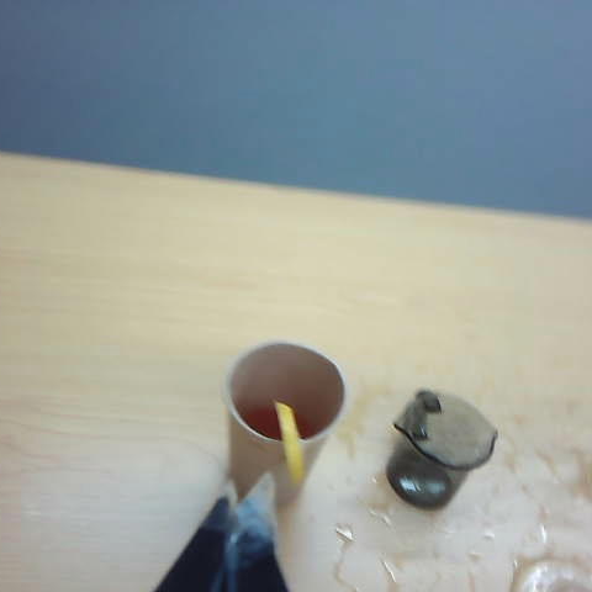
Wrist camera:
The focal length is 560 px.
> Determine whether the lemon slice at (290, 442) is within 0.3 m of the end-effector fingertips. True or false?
True
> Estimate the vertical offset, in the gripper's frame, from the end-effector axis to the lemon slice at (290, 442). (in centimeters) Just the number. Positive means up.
-12.2
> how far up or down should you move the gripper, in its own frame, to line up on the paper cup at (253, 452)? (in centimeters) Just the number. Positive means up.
-15.2
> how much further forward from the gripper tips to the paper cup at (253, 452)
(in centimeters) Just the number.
17.1
